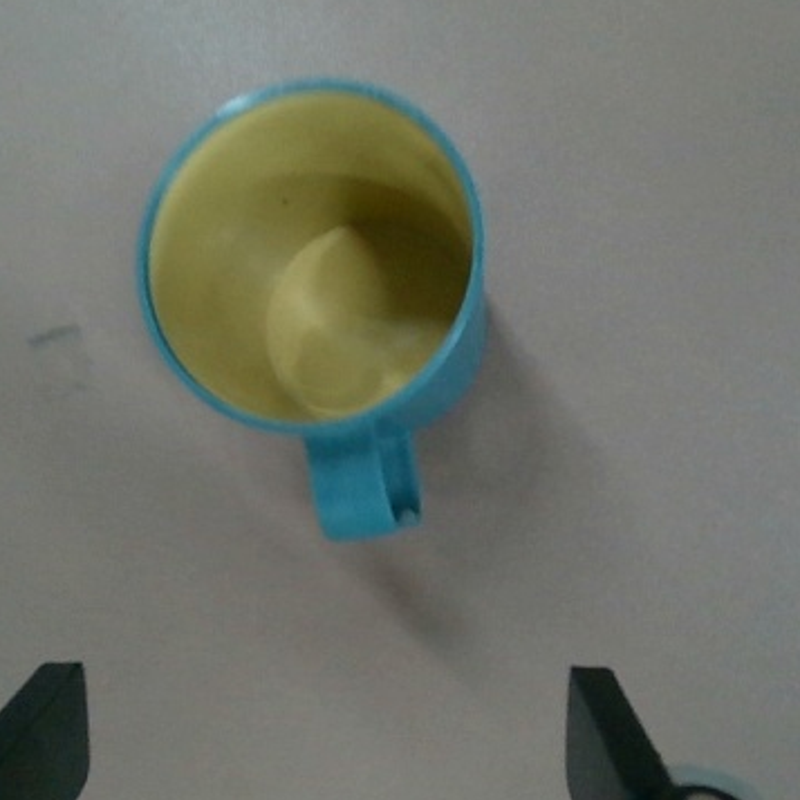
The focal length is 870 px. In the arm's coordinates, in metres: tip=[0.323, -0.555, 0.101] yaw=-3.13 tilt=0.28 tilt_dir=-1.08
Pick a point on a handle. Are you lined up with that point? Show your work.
Handle: pixel (361, 471)
Where the gripper would land: (398, 642)
Offset right in the image: about 0.003 m
Offset up in the image: about 0.049 m
Image right, in the arm's axes = (cos(yaw), sin(yaw)) = (cos(-3.13), sin(-3.13)) = (-1.000, -0.012)
Image up, in the arm's axes = (-sin(yaw), cos(yaw)) = (0.012, -1.000)
Move = offset right * image right + offset up * image up = 0.003 * (-1.000, -0.012) + 0.049 * (0.012, -1.000) = (-0.002, -0.049) m
Goal = tip + move = (0.323, -0.555) + (-0.002, -0.049) = (0.321, -0.604) m
Length of the move = sqrt((-0.002)^2 + (-0.049)^2) = 0.049 m
Lined up (within 0.02 m)? 0.049 >= 0.02, so no
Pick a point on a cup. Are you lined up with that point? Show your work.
Cup: pixel (312, 236)
Where the gripper would land: (398, 642)
Offset right in the image: about -0.024 m
Offset up in the image: about 0.132 m
Image right, in the arm's axes = (cos(yaw), sin(yaw)) = (cos(-3.13), sin(-3.13)) = (-1.000, -0.012)
Image up, in the arm's axes = (-sin(yaw), cos(yaw)) = (0.012, -1.000)
Move = offset right * image right + offset up * image up = -0.024 * (-1.000, -0.012) + 0.132 * (0.012, -1.000) = (0.026, -0.132) m
Goal = tip + move = (0.323, -0.555) + (0.026, -0.132) = (0.349, -0.687) m
Length of the move = sqrt(0.026^2 + (-0.132)^2) = 0.135 m
Lined up (within 0.02 m)? 0.135 >= 0.02, so no
